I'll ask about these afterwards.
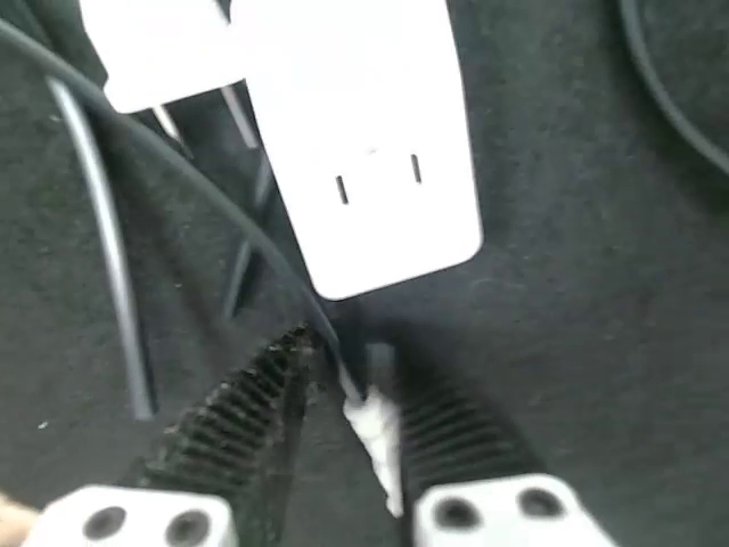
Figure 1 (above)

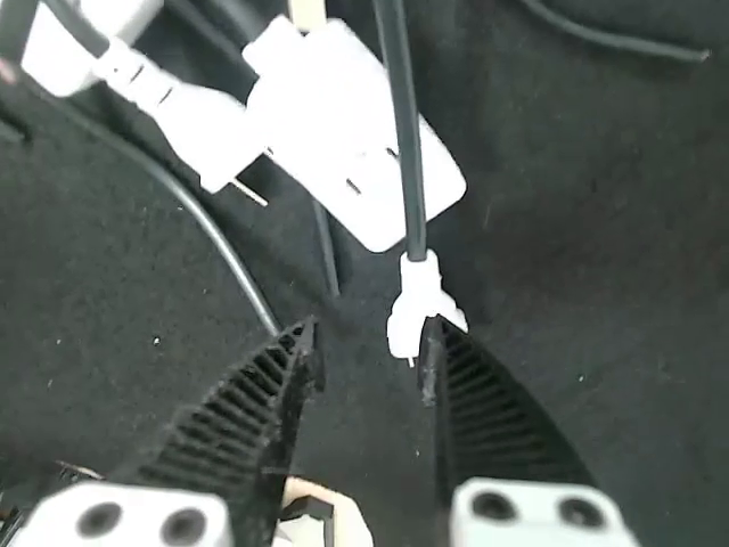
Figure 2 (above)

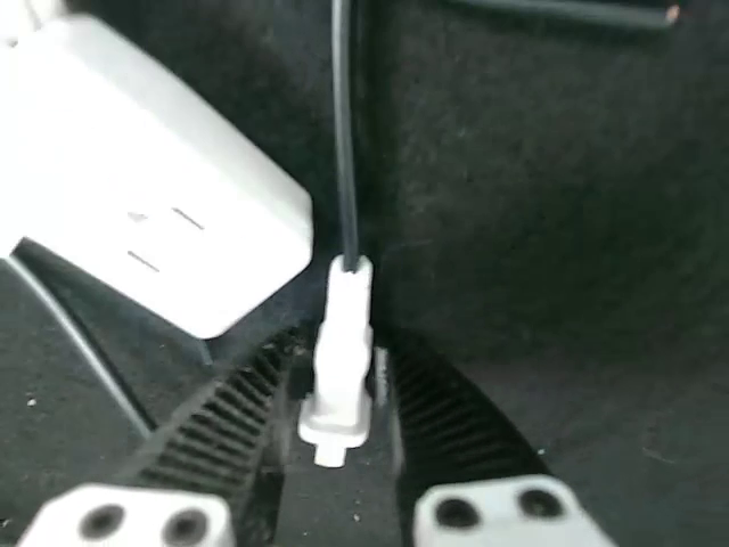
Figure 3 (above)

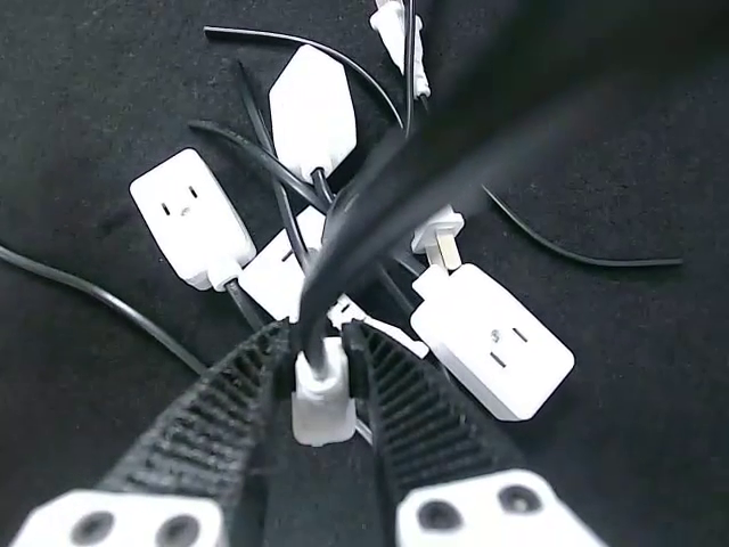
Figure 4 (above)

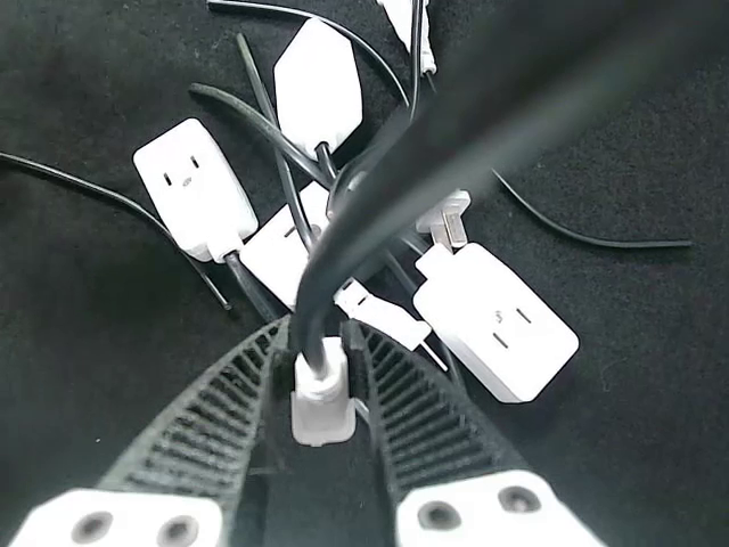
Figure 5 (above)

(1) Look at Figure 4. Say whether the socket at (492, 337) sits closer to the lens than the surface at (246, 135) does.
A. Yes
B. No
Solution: A
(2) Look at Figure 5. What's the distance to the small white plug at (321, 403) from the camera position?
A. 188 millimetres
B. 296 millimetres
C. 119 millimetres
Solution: C
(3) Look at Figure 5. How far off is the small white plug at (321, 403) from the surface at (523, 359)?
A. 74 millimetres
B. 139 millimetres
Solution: A
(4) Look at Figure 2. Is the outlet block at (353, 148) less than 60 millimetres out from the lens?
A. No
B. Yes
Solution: A
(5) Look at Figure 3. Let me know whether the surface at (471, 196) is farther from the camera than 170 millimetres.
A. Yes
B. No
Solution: B
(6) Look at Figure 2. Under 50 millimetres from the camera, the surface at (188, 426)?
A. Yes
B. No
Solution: B
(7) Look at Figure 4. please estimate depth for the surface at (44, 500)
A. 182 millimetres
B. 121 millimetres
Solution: A
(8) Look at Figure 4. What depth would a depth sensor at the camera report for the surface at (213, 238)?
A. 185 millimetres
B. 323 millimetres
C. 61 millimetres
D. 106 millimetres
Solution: A
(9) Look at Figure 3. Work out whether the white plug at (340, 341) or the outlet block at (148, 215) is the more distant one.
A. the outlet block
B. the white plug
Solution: B
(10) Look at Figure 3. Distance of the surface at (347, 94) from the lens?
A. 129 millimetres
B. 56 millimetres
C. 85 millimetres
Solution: C
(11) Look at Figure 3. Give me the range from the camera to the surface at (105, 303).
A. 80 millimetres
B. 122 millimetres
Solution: B
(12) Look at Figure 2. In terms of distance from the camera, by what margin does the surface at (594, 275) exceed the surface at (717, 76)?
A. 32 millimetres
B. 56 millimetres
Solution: A
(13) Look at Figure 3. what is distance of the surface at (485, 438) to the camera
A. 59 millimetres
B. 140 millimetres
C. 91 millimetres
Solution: C
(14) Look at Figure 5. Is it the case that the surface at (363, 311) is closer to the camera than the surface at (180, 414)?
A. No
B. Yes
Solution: A
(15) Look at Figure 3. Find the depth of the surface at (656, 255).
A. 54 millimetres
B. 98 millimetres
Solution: B
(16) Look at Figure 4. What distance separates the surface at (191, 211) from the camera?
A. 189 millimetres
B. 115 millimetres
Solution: A
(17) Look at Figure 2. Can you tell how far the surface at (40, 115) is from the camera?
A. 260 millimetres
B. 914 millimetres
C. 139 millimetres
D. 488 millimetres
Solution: C
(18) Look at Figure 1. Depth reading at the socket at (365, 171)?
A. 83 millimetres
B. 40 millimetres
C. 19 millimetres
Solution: A
